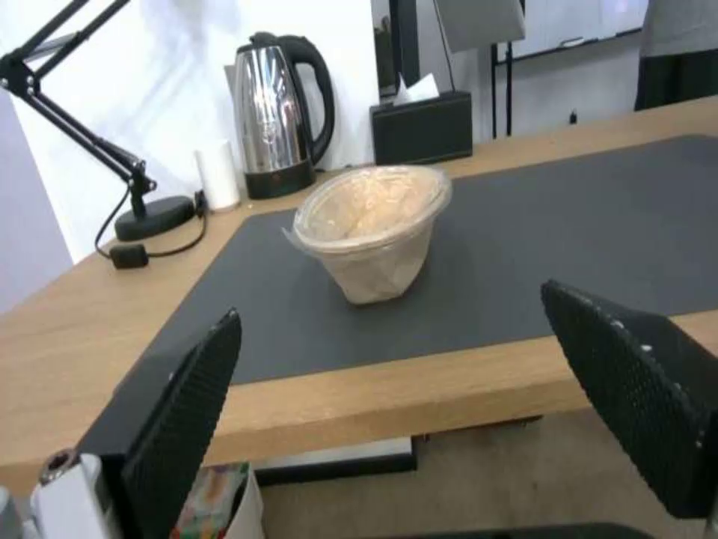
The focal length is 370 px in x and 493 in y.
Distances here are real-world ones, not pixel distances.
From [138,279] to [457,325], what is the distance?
0.464 m

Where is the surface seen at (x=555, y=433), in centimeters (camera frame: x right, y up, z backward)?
(67.3, -40.9, -122.6)

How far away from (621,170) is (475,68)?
2547mm

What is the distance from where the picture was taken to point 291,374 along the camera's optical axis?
0.292 metres

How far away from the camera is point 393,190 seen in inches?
16.48

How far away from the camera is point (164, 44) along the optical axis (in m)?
0.797

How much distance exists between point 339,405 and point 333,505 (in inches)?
40.12

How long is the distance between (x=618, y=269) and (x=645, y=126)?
0.531 m

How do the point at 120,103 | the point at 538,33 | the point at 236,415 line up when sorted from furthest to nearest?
the point at 538,33 > the point at 120,103 > the point at 236,415

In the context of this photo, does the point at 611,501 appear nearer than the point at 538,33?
Yes

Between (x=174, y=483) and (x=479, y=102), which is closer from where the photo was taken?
(x=174, y=483)

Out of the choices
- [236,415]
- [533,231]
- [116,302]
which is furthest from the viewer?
[116,302]

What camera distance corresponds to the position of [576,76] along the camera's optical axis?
2.759 meters

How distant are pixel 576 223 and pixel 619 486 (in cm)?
97.7

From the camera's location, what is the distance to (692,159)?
50.9cm

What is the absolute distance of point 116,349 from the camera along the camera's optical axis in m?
0.384

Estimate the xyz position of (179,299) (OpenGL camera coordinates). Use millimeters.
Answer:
(-224, -23, -452)

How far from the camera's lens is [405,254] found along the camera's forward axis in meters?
0.312

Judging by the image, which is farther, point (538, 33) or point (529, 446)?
point (538, 33)

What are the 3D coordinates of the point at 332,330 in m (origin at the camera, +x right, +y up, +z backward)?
(-0.024, -0.039, -0.331)

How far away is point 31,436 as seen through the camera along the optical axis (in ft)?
0.984

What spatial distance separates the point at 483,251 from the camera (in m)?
0.393

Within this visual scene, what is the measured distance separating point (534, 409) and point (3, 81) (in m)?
0.866
